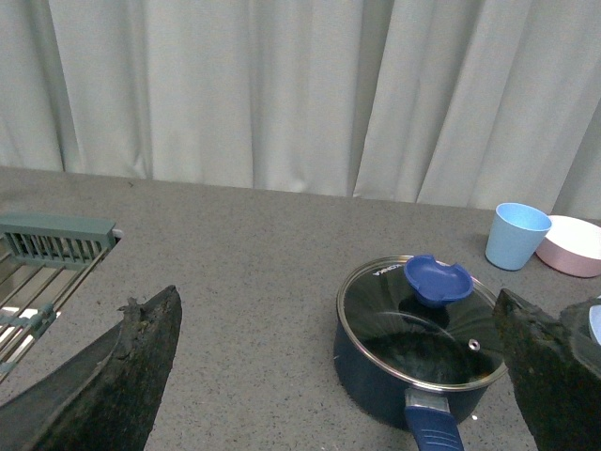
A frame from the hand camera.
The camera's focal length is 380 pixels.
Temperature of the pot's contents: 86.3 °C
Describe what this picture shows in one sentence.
A dark blue pot with a lid sits on a grey tabletop between two dark gripper fingers, with a light blue cup and a pink dish behind it, a rack at the left and a pale curtain in the background.
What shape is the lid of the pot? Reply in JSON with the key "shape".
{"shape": "round"}
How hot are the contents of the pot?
86.3 °C
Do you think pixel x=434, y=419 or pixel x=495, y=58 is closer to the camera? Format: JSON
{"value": "pixel x=434, y=419"}
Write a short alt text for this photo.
A lidded pot on a grey table, seen from a robot gripper.
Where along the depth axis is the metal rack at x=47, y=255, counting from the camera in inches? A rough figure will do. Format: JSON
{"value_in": 25}
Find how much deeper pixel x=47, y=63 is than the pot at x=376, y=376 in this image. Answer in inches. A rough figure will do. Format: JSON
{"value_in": 13}
